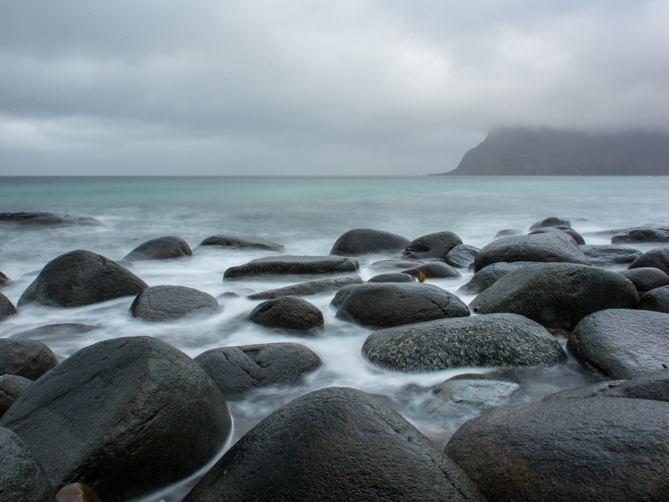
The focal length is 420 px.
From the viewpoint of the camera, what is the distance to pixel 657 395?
1943 millimetres

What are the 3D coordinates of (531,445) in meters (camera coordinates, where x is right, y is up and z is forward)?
(0.75, -0.74, 1.60)

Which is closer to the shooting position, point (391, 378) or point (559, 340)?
point (391, 378)

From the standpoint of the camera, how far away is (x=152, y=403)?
1738 millimetres

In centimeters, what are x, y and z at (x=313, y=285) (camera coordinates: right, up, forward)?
(-24, -40, 480)

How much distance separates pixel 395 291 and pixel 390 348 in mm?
799

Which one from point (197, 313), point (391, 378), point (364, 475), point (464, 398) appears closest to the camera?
point (364, 475)

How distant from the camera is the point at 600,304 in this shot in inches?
138

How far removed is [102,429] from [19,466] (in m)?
0.36

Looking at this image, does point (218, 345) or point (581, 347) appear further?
point (218, 345)

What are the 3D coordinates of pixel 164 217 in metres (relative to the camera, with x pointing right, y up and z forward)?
(-6.47, 1.27, 15.68)

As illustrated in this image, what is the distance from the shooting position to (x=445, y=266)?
589 centimetres

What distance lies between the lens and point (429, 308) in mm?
3547

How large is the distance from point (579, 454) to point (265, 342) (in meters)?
2.40

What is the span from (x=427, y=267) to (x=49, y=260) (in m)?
7.23

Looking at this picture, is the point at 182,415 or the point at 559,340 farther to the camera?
the point at 559,340

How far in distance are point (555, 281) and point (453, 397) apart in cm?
170

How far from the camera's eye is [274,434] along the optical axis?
149cm

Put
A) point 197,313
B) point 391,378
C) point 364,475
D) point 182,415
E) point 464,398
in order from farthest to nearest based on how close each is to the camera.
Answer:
point 197,313, point 391,378, point 464,398, point 182,415, point 364,475

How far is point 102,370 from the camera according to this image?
1.92 metres

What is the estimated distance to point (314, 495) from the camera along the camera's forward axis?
1.29 metres

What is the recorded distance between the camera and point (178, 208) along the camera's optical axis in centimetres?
1882

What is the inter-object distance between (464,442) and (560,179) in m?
81.8
